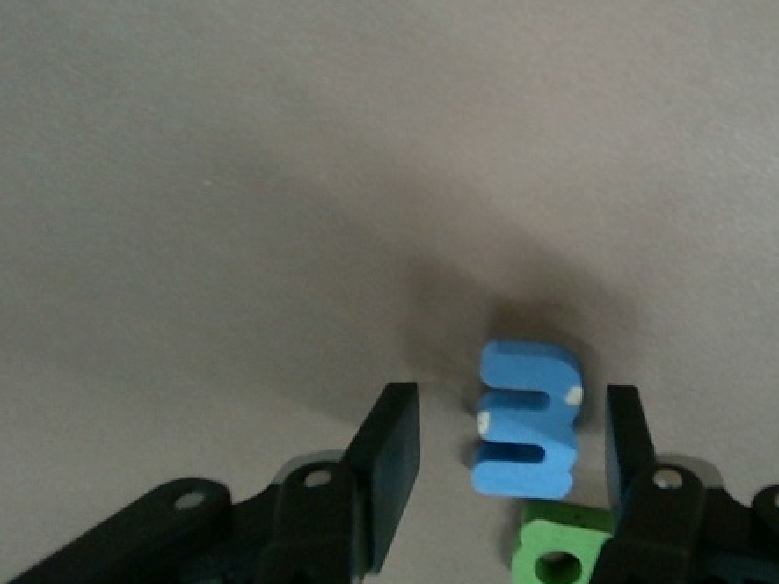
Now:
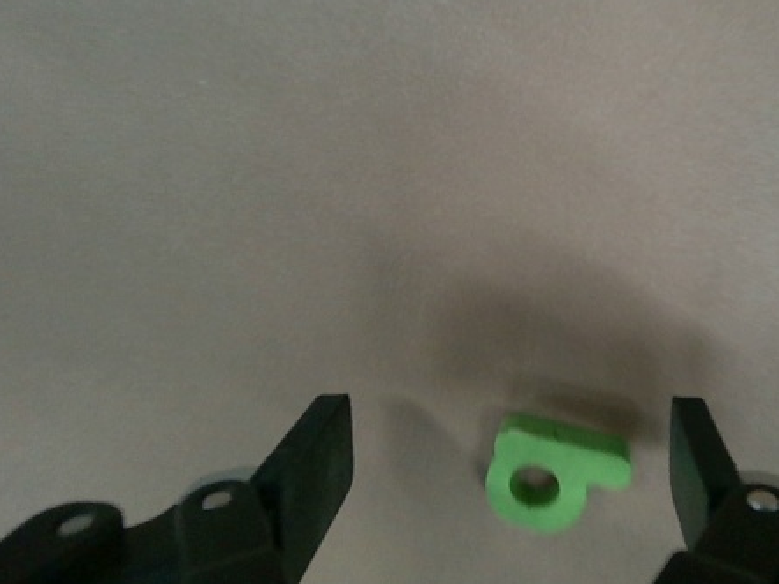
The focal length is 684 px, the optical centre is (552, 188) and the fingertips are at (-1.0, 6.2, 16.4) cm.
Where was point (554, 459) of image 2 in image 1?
[578, 545]
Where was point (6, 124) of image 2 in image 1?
out of view
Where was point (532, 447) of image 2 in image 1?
[557, 535]
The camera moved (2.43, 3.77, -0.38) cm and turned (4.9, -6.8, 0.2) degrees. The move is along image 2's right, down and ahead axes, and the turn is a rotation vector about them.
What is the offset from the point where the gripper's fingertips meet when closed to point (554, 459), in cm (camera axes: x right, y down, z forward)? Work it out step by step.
In image 1: (578, 545)
Lens distortion: small
Corrected for the turn = (578, 545) rotated by (-4.9, 6.8, -0.2) degrees = (665, 628)
Parallax in y = 628 - 459 = 169 px
Pixels from centre = 628 - 188 = 440 px
Depth = (focal length * move down - pixels from centre * move ahead) / parallax = (684 * 3.77 - 440 * (-0.38)) / 169 = (2578.68 - (-167.2)) / 169 = 2745.88 / 169 = 16.2 cm
Right of the camera = (x - centre x) * depth / focal length = (554 - 552) * 16.2 / 684 = 0.0 cm
Down from the camera = (y - centre y) * depth / focal length = (459 - 188) * 16.2 / 684 = 6.4 cm
From the fingertips = (right, down, depth) - fingertips = (0.0, 6.4, 16.2) - (-1.0, 6.2, 16.4) = (1.0, 0.2, -0.2) cm
If I closed now, would that point be between the fingertips? yes
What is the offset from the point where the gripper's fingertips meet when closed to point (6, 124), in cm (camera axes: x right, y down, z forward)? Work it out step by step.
In image 1: out of view, so can't triangulate
Depth by eye ≈ 16.6 cm
Right of the camera ≈ -13.4 cm
Down from the camera ≈ -1.6 cm
From the fingertips = (right, down, depth) - fingertips = (-13.4, -1.6, 16.6) - (-1.0, 6.2, 16.4) = (-12.4, -7.8, 0.2) cm
If I closed now, would that point be between the fingertips? no
